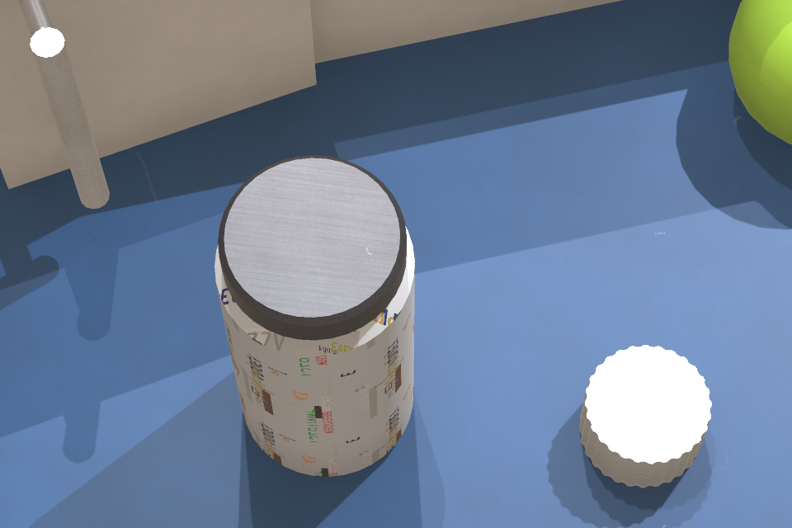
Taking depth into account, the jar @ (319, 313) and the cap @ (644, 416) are 6.2 inches apart.
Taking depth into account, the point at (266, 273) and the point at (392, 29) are 8.2 inches apart.
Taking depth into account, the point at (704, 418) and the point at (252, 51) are 8.4 inches apart.
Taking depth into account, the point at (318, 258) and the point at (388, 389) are 3.1 inches apart.
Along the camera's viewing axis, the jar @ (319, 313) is 24.1 inches out.
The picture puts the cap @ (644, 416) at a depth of 28.3 inches.
